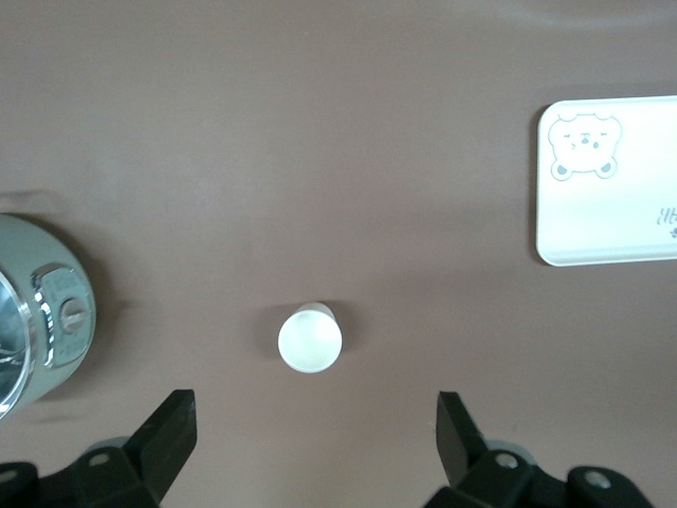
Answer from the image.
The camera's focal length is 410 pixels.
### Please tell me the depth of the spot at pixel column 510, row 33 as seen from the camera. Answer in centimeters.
53.1 cm

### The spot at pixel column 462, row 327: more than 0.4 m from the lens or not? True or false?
True

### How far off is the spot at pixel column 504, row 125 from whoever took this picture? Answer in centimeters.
54.8 cm

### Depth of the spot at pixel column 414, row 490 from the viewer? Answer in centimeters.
62.2 cm

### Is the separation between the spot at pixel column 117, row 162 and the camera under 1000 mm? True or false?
True

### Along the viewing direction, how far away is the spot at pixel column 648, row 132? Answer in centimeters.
55.5 cm

